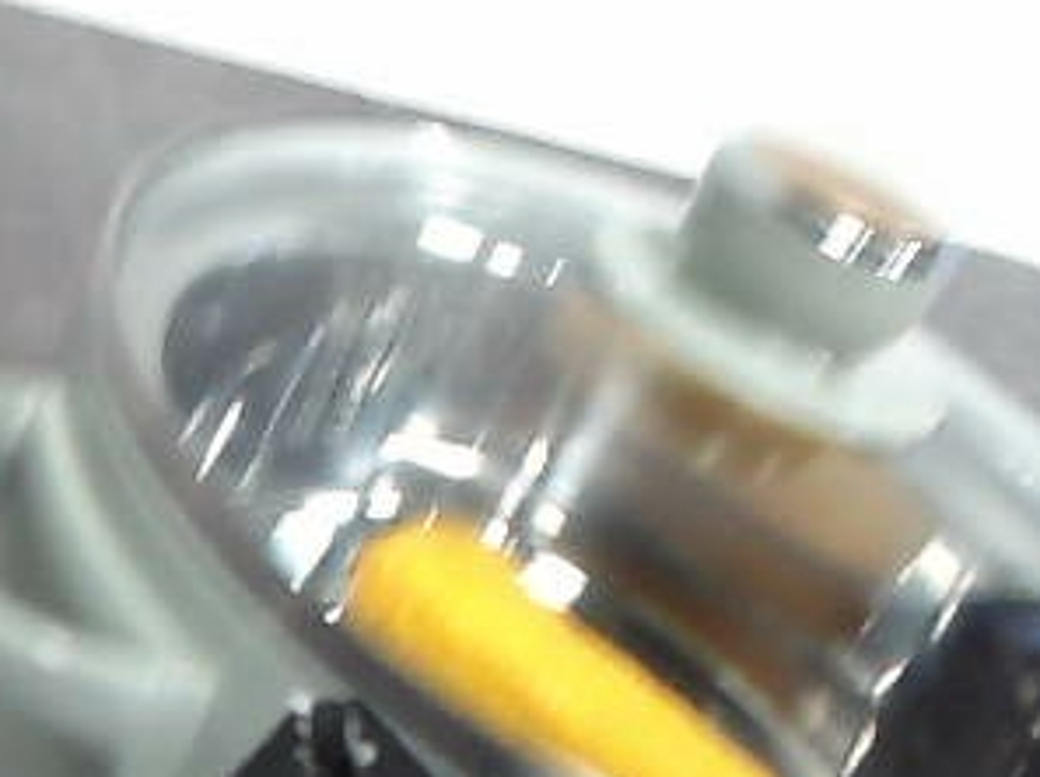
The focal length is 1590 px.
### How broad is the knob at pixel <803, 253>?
around 4.3 cm

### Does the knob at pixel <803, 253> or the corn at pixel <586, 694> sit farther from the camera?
the corn

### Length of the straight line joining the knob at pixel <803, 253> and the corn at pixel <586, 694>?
around 10.8 cm

